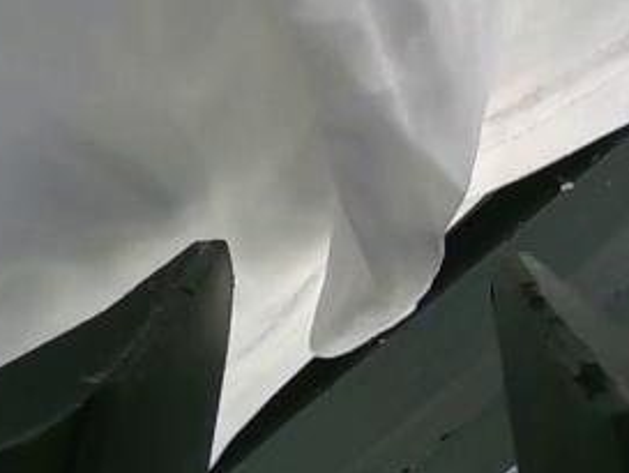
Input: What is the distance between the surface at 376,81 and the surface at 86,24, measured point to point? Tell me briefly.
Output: Roughly 0.042 m in a straight line.
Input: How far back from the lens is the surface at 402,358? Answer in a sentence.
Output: It's 0.244 m away.
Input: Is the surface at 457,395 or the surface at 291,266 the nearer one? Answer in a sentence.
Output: The closer one is the surface at 291,266.
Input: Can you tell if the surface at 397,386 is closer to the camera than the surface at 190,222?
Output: No
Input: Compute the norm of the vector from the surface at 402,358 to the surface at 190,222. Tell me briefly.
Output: About 0.103 m.
